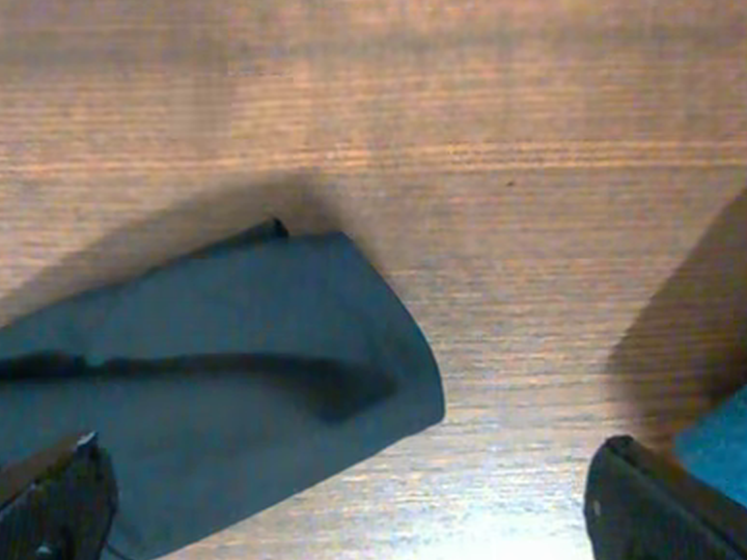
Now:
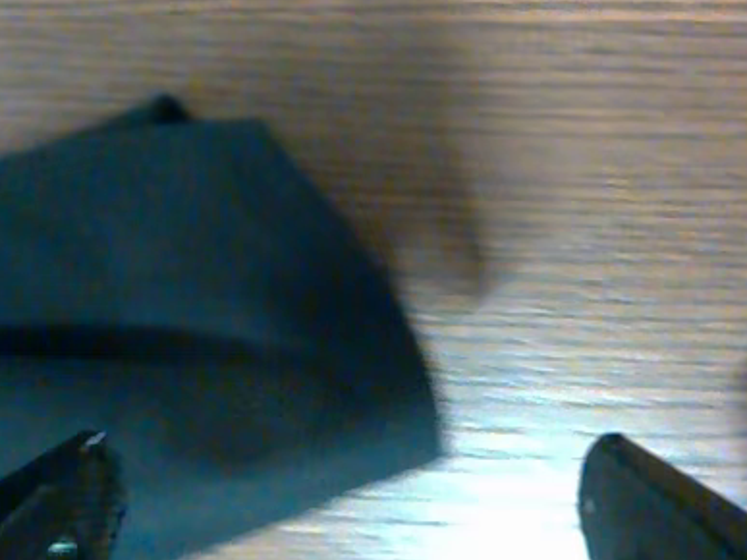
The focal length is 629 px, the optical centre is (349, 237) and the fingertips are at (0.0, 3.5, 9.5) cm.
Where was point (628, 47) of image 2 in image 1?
[525, 182]
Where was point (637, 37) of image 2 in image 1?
[530, 177]
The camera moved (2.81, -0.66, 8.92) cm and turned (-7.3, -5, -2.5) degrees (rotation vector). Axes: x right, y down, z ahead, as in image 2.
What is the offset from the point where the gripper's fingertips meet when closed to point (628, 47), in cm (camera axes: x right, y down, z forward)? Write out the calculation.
Match in image 1: (525, 182)
Lens distortion: small
Without the rotation = (525, 182) rotated by (7.3, 5, 2.5) degrees = (594, 106)
Shift in y = 106 − 47 = 59 px
Pixels from centre = 106 − 237 = -131 px
Depth = (focal length × move down − pixels from centre × move ahead) / shift = (629 × (-0.66) − (-131) × 8.92) / 59 = (-415.14 − (-1168.52)) / 59 = 753.38 / 59 = 12.8 cm
Right of the camera = (x − centre x) × depth / focal length = (628 − 349) × 12.8 / 629 = 5.7 cm
Down from the camera = (y − centre y) × depth / focal length = (47 − 237) × 12.8 / 629 = -3.9 cm
From the fingertips = (right, down, depth) − fingertips = (5.7, -3.9, 12.8) − (0.0, 3.5, 9.5) = (5.7, -7.4, 3.3) cm
If I closed now, would that point be between the fingertips? no
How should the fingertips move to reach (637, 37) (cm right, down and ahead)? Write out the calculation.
Match in image 1: (530, 177)
Lens distortion: small
Without the rotation = (530, 177) rotated by (7.3, 5, 2.5) degrees = (600, 101)
Shift in y = 101 − 37 = 64 px
Pixels from centre = 101 − 237 = -136 px
Depth = (focal length × move down − pixels from centre × move ahead) / shift = (629 × (-0.66) − (-136) × 8.92) / 64 = (-415.14 − (-1213.12)) / 64 = 797.98 / 64 = 12.5 cm
Right of the camera = (x − centre x) × depth / focal length = (637 − 349) × 12.5 / 629 = 5.7 cm
Down from the camera = (y − centre y) × depth / focal length = (37 − 237) × 12.5 / 629 = -4.0 cm
From the fingertips = (right, down, depth) − fingertips = (5.7, -4.0, 12.5) − (0.0, 3.5, 9.5) = (5.7, -7.5, 3.0) cm
If I closed now, would that point be between the fingertips? no
